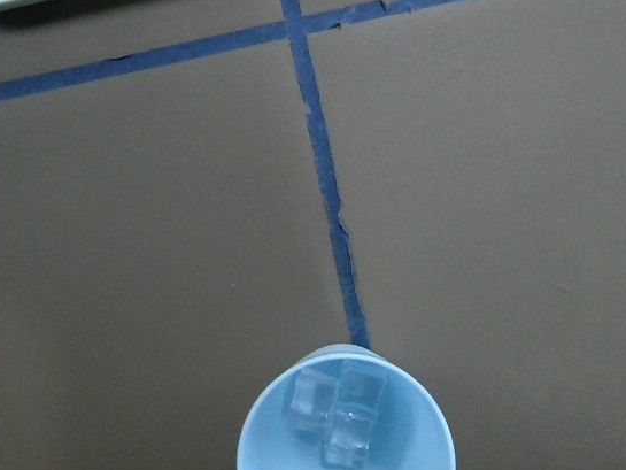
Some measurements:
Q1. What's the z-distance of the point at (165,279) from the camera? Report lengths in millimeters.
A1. The camera is 279 millimeters from the point at (165,279).

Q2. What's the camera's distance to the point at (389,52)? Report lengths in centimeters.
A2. Looks like 27.7 centimeters.

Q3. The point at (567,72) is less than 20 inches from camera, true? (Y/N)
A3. Y

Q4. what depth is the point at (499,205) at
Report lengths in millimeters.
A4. Estimated at 273 millimeters.

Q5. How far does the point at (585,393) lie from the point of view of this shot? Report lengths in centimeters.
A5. Maybe 26.8 centimeters.

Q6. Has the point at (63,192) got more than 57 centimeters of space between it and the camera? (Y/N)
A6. N

